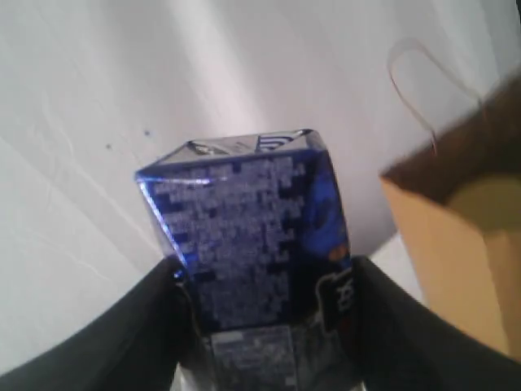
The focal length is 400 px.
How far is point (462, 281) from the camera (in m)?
0.371
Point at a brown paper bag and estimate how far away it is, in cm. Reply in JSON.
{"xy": [456, 236], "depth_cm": 33.4}
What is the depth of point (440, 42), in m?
0.637
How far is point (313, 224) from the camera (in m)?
0.088
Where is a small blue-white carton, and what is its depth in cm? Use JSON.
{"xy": [243, 212], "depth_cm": 8.5}
